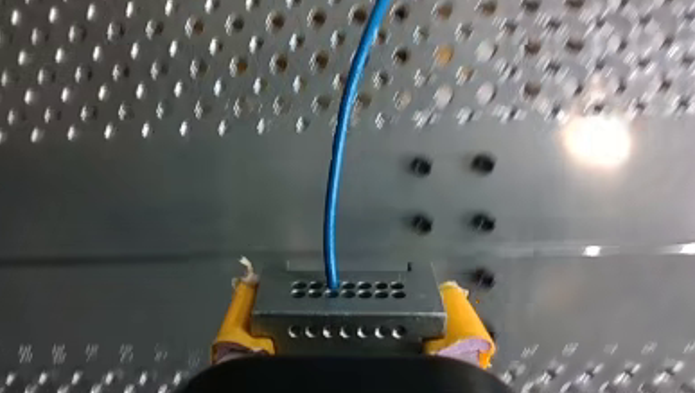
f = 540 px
**Question:** Say how far the surface at (534, 191) is from the surface at (146, 205). [metres] Just the number.
**Answer:** 0.199

**Question:** From the camera, how far is the surface at (202, 302) (metres)? Just the number.
**Answer:** 0.290

**Question:** In this picture, how far from the camera is the surface at (146, 205) (metres)? Just the number.
**Answer:** 0.284

**Question:** What is the depth value of the surface at (397, 210) (metres)? Just the number.
**Answer:** 0.275

**Question:** What distance separates the surface at (151, 149) from the camera (metres)? Just the number.
**Answer:** 0.279

**Question:** From the surface at (397, 210), how far is the surface at (151, 149) (metres)? Just the number.
**Answer:** 0.130

**Question:** Let me check the distance from the surface at (457, 108) to the surface at (202, 302). [metres] Just the number.
**Answer:** 0.168

